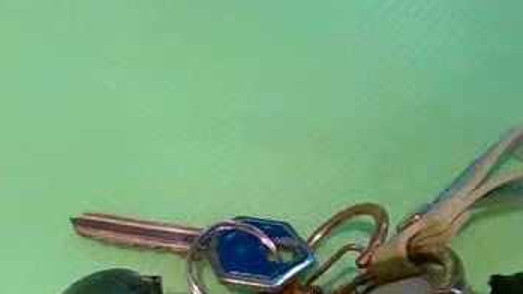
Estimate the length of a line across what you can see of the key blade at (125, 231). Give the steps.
Physical span ≈ 2.4 cm
Opposite edges: (73, 224), (193, 241)
Span in pixels = √((193 - 73)² + (241 - 224)²) = 121 px
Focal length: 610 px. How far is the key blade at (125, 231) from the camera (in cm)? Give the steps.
Distance = focal length × physical span / span in pixels = 610 × 2.4 / 121 = 12.1 cm
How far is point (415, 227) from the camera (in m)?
0.117
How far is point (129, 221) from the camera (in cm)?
12.0
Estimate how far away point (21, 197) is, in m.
0.122
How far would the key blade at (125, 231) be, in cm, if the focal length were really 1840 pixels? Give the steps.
Distance = focal length × physical span / span in pixels = 1840 × 2.4 / 121 = 36.5 cm
